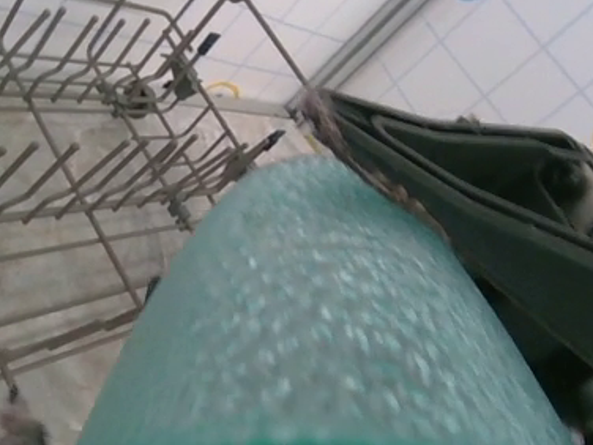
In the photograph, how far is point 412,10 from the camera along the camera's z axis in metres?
0.813

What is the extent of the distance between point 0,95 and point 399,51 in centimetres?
54.7

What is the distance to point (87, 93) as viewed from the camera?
1.774 ft

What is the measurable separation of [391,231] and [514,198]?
2.20 inches

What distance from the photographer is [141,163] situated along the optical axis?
552 mm

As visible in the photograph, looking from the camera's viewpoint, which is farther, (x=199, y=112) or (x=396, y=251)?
(x=199, y=112)

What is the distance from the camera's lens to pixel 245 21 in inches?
27.22

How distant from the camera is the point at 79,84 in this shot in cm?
55.2

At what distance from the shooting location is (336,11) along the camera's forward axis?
2.562 feet

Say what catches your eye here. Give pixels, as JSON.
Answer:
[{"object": "cup", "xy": [316, 333]}]

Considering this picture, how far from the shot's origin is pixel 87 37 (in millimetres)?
560

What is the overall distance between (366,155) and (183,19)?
56.0cm

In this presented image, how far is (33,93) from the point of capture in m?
0.492

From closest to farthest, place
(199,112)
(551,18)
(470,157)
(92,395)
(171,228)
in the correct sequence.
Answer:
(470,157), (92,395), (171,228), (199,112), (551,18)

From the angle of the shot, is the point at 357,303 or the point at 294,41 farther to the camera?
the point at 294,41

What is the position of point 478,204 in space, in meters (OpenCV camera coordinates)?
(0.034, -0.003, 0.120)

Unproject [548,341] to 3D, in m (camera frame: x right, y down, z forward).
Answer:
(0.061, 0.029, 0.157)
